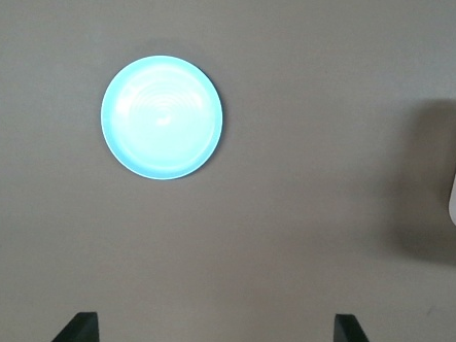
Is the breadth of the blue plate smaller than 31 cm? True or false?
true
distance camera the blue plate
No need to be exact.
61 cm
